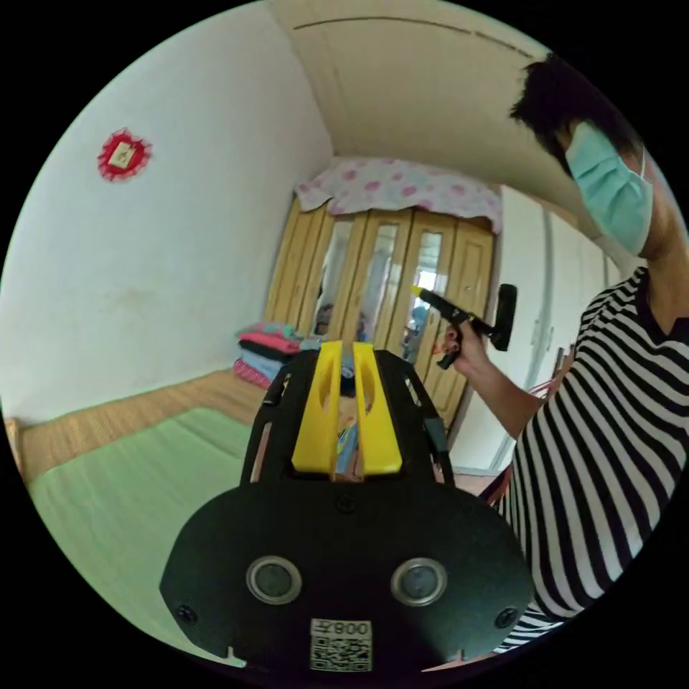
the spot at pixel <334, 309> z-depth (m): 1.79
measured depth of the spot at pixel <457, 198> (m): 1.31
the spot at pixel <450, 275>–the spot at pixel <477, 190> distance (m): 0.91
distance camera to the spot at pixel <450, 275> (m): 1.57
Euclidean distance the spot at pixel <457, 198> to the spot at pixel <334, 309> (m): 1.52
